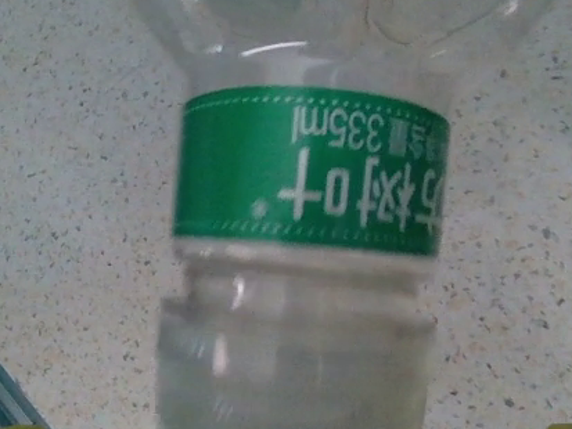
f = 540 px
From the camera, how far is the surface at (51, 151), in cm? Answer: 33.0 cm
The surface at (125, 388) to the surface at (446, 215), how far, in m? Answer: 0.194 m
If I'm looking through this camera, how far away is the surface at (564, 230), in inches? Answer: 9.0 in
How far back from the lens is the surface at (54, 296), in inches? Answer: 12.5 in
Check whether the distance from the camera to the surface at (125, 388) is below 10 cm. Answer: No
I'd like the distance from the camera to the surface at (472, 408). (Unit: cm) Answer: 23.1 cm
